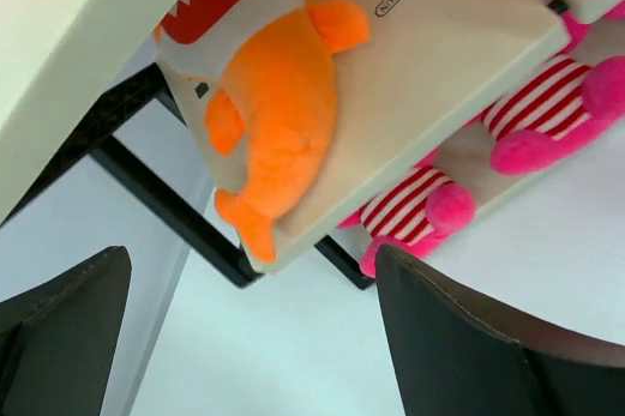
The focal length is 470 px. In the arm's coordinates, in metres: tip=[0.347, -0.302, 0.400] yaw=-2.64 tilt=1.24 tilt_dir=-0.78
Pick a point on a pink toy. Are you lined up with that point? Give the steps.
Pink toy: pixel (415, 215)
Going straight down, the gripper lands at: (512, 302)
Gap right in the picture ≈ -0.047 m
Gap up in the picture ≈ 0.072 m
Picture right, in the arm's axes = (cos(yaw), sin(yaw)) = (cos(-2.64), sin(-2.64)) = (-0.877, -0.481)
Picture up, in the arm's axes = (-sin(yaw), cos(yaw)) = (0.481, -0.877)
Move = gap right × picture right + gap up × picture up = -0.047 × (-0.877, -0.481) + 0.072 × (0.481, -0.877) = (0.076, -0.041) m
Goal = tip + move = (0.347, -0.302) + (0.076, -0.041) = (0.423, -0.343) m
Length of the move = √(0.076² + (-0.041)²) = 0.086 m
Lined up (within 0.02 m)? 0.086 ≥ 0.02, so no
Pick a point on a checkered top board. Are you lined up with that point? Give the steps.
Checkered top board: pixel (461, 34)
Going straight down, the gripper lands at: (512, 302)
Gap right in the picture ≈ 0.041 m (measured parallel to the ground, though from here the point appears left of the landing spot)
Gap up in the picture ≈ 0.136 m
Picture right, in the arm's axes = (cos(yaw), sin(yaw)) = (cos(-2.64), sin(-2.64)) = (-0.877, -0.481)
Picture up, in the arm's axes = (-sin(yaw), cos(yaw)) = (0.481, -0.877)
Move = gap right × picture right + gap up × picture up = 0.041 × (-0.877, -0.481) + 0.136 × (0.481, -0.877) = (0.029, -0.139) m
Goal = tip + move = (0.347, -0.302) + (0.029, -0.139) = (0.376, -0.441) m
Length of the move = √(0.029² + (-0.139)²) = 0.142 m
Lined up (within 0.02 m)? 0.142 ≥ 0.02, so no
